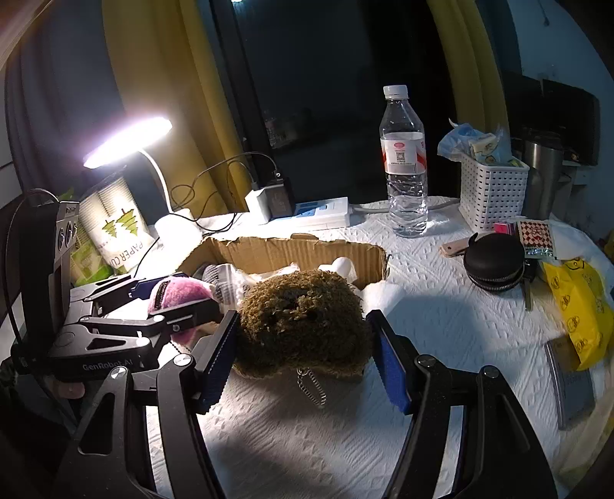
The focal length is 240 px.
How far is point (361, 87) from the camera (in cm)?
63.6
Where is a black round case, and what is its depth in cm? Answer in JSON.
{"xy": [495, 261], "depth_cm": 20.1}
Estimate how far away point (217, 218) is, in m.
0.547
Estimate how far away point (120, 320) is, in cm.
11.5
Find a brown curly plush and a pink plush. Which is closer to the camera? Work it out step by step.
Brown curly plush: pixel (302, 318), depth ~ 10.1 cm
Pink plush: pixel (177, 291), depth ~ 15.9 cm
Comparison: 10.1 < 15.9
Closer to the camera: brown curly plush
